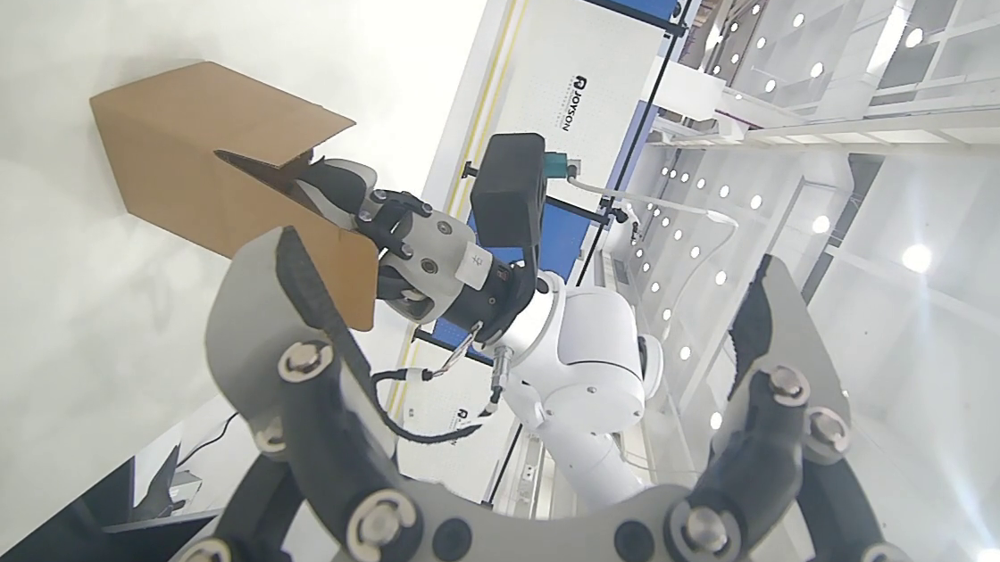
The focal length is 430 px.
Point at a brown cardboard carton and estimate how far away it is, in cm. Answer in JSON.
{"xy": [164, 129], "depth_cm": 20.8}
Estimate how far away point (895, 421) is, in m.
4.176
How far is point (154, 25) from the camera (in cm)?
22.6
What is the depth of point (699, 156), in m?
7.324
